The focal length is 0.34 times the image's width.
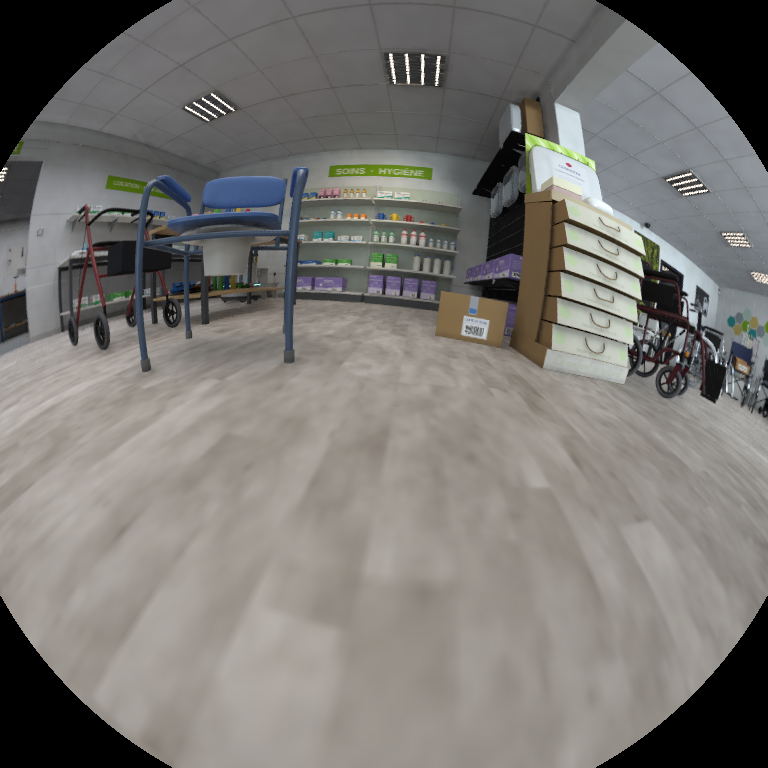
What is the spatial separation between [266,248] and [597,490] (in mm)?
1389

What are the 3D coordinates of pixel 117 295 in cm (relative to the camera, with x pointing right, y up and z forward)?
(-306.0, 101.6, 179.4)

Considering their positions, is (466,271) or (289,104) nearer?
(289,104)

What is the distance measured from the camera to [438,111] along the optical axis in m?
1.816

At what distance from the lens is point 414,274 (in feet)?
11.891

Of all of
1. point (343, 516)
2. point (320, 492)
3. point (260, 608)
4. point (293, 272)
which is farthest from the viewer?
point (293, 272)

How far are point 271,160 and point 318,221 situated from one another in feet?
5.999

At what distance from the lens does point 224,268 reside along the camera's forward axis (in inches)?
29.91

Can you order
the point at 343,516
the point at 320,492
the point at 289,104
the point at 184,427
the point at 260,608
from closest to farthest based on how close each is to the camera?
the point at 260,608 < the point at 343,516 < the point at 320,492 < the point at 184,427 < the point at 289,104

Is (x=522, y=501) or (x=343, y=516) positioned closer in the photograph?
(x=343, y=516)

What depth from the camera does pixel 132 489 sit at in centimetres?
23.3

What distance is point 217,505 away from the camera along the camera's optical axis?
0.264 m

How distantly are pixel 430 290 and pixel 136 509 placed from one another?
3607 mm

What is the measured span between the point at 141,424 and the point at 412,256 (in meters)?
3.818

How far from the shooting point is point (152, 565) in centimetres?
15.4

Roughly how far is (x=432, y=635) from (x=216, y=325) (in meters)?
1.753

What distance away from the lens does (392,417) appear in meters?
0.541

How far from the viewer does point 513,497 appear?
0.332m

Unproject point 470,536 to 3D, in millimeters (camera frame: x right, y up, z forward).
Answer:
(104, -183, 269)

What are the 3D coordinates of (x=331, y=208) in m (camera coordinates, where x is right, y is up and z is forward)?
(-0.803, 2.685, 3.371)

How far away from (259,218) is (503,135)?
8.385ft

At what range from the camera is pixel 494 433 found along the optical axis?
1.669 feet

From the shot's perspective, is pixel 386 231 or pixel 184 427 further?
pixel 386 231
